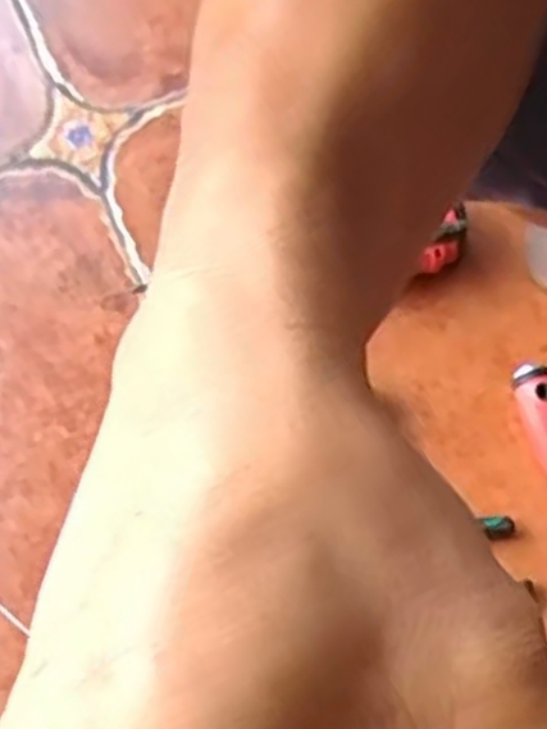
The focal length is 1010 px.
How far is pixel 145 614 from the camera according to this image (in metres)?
0.136

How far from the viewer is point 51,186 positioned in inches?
29.35

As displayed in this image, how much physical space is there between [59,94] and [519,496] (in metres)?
0.445

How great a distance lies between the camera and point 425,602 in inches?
5.71

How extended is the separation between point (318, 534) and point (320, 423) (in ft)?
0.059

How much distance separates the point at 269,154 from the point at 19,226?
584 millimetres

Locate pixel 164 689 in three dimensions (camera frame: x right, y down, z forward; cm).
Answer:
(-1.4, 4.2, 12.8)

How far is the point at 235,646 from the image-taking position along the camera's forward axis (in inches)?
5.17

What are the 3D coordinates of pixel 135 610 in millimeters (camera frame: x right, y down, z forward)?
(-19, 34, 138)

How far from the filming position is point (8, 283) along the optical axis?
2.386ft

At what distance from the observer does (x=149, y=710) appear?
127 mm

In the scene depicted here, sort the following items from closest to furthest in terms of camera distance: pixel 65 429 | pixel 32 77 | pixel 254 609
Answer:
pixel 254 609, pixel 65 429, pixel 32 77

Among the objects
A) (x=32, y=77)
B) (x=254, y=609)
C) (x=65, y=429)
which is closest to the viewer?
(x=254, y=609)

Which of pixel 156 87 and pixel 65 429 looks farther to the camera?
pixel 156 87

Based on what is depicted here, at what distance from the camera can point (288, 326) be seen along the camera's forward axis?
0.162 metres

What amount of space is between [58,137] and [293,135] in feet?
1.966

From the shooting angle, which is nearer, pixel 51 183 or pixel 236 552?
pixel 236 552

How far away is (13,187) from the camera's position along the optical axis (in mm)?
747

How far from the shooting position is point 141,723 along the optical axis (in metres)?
0.126

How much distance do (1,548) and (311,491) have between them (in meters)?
0.563

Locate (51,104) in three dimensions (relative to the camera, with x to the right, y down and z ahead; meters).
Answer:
(-0.162, -0.189, 0.769)

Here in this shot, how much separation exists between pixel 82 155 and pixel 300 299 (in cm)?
62.3

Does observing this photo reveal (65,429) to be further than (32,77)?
No
